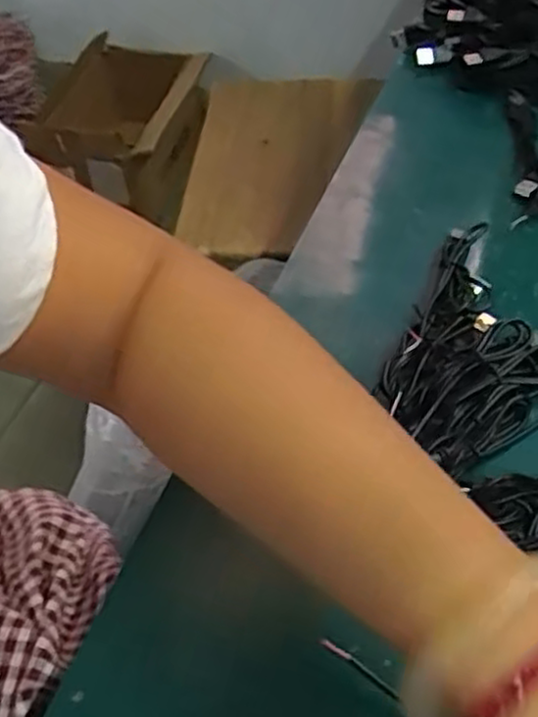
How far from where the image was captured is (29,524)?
0.448 metres

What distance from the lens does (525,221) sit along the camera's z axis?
46.2cm

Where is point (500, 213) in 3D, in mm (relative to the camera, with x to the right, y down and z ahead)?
(151, -95, 468)

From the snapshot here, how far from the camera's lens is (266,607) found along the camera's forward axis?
0.989 ft

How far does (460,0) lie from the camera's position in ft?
1.903

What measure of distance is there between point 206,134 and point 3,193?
788 mm

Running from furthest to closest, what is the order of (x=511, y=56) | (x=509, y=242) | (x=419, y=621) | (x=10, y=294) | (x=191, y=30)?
(x=191, y=30)
(x=511, y=56)
(x=509, y=242)
(x=10, y=294)
(x=419, y=621)

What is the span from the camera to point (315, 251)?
439 mm

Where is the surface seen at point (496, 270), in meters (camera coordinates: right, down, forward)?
(0.139, -0.054, 0.438)

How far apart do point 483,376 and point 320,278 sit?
0.386ft

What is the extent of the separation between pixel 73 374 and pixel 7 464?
0.306 metres

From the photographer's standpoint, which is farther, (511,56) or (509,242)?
(511,56)

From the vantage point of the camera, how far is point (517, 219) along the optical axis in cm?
46.0

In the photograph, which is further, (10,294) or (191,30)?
(191,30)

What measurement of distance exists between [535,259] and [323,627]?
0.880 feet

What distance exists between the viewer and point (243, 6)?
1.544 meters

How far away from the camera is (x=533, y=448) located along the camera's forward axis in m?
0.357

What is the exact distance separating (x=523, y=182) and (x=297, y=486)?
1.064 feet

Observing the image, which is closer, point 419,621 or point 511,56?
point 419,621

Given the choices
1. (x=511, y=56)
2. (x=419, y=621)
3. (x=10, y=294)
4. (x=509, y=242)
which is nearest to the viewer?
(x=419, y=621)

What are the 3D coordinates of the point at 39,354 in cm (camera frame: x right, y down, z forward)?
(-8.8, -0.2, 29.8)

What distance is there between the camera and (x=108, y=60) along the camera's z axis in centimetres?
164.8

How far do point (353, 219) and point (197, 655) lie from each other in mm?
277
